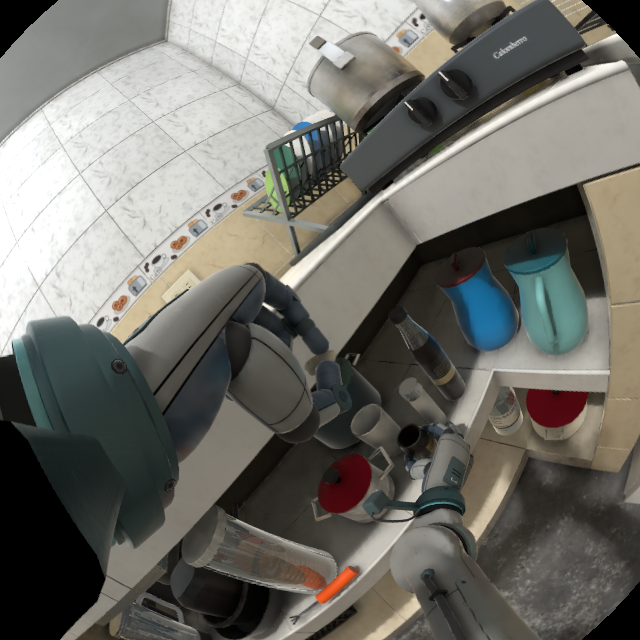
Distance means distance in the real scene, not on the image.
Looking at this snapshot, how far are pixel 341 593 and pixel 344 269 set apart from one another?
1.685 feet

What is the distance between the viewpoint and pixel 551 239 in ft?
0.79

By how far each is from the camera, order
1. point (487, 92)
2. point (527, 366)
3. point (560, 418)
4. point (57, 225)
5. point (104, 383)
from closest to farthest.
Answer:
point (104, 383) → point (487, 92) → point (527, 366) → point (560, 418) → point (57, 225)

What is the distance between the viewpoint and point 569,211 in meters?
0.40

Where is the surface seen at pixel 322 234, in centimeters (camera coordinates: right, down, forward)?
(0.5, -16.6, 46.5)

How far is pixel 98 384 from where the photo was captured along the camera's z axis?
0.03 metres

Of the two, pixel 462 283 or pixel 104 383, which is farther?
pixel 462 283

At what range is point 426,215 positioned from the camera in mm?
275

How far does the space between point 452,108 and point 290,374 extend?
359 mm

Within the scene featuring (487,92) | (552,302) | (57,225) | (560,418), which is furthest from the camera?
(57,225)

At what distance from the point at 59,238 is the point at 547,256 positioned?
117.3cm

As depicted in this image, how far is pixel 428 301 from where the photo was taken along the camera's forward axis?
2.539ft

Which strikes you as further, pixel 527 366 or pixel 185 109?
pixel 185 109

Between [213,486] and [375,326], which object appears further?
[375,326]

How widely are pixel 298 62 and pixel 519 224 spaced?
935mm

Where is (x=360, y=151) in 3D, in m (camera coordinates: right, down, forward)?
(0.068, -0.284, 0.350)

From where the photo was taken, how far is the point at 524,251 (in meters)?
0.28

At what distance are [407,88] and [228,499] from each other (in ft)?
3.65

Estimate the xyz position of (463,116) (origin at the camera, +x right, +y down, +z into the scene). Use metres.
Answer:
(0.187, -0.266, 0.209)

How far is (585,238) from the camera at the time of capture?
34.1 cm

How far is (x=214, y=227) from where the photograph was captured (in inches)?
26.70

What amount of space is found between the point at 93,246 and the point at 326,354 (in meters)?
0.81

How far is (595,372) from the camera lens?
20.7 cm
